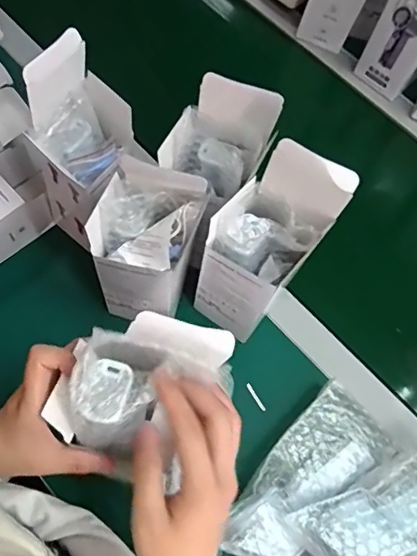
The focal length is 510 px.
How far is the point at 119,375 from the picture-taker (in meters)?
0.329

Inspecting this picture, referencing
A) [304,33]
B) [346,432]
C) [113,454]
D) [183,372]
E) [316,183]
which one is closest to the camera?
[183,372]

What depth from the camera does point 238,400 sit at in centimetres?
56.2

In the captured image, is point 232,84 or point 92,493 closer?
point 232,84

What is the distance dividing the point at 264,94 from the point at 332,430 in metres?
0.325

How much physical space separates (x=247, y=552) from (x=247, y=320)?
212 mm

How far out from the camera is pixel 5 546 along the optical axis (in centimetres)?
36.2

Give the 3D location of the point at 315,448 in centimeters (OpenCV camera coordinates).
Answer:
(10.2, 16.5, 50.5)

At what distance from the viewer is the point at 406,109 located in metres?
0.743

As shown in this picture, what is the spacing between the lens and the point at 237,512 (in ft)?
1.529

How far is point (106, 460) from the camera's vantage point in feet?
1.171

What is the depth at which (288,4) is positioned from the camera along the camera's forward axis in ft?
2.471

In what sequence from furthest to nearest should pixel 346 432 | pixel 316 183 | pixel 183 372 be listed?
pixel 346 432 > pixel 316 183 > pixel 183 372

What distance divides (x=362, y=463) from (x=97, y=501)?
271 millimetres

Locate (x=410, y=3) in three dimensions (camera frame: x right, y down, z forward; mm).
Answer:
(240, -329, 622)

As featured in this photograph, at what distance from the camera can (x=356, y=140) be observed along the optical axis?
89.0cm

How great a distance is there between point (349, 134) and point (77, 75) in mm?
581

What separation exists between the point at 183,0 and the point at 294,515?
2.784ft

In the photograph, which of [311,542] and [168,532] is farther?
[311,542]

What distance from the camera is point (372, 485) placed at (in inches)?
18.54

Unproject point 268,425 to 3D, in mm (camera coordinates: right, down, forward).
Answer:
(62, 158, 552)

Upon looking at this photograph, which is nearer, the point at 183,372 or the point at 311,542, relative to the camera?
the point at 183,372

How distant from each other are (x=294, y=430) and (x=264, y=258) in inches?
6.83
